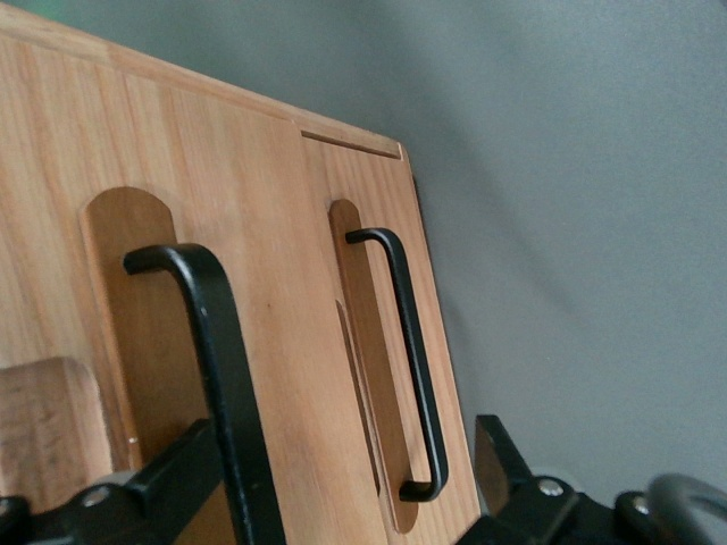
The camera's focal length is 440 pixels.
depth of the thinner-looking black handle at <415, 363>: 25 centimeters.
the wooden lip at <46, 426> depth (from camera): 12 centimeters.
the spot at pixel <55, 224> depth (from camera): 13 centimeters.
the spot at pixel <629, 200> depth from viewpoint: 30 centimeters.
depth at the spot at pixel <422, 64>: 36 centimeters.
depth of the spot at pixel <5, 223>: 12 centimeters.
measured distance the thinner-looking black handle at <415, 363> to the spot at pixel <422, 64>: 25 centimeters.
